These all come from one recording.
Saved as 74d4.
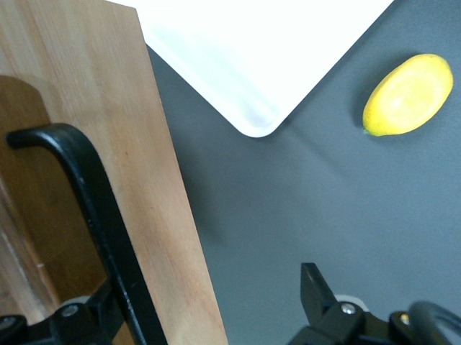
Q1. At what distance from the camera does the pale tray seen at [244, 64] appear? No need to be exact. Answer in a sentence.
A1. The pale tray seen at [244, 64] sits 13 inches from the camera.

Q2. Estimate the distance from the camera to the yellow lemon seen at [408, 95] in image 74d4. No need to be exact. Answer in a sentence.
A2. The distance from the camera to the yellow lemon seen at [408, 95] in image 74d4 is 10 inches.

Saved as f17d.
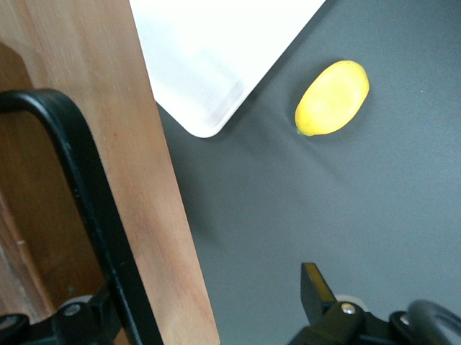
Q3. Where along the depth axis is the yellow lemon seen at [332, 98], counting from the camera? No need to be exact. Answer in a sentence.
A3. The distance from the camera to the yellow lemon seen at [332, 98] is 11 inches.

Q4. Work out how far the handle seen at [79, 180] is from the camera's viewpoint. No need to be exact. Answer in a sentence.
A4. The range from the camera to the handle seen at [79, 180] is 4 inches.

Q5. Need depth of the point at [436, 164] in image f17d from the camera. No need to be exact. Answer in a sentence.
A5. From the lens, the point at [436, 164] in image f17d is about 12 inches away.

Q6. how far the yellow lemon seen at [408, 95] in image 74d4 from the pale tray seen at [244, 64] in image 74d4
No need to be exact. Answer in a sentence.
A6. The actual distance between the yellow lemon seen at [408, 95] in image 74d4 and the pale tray seen at [244, 64] in image 74d4 is close to 7 inches.

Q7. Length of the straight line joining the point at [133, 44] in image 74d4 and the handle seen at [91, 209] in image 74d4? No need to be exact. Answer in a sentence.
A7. The vector from the point at [133, 44] in image 74d4 to the handle seen at [91, 209] in image 74d4 has a length of 5 inches.

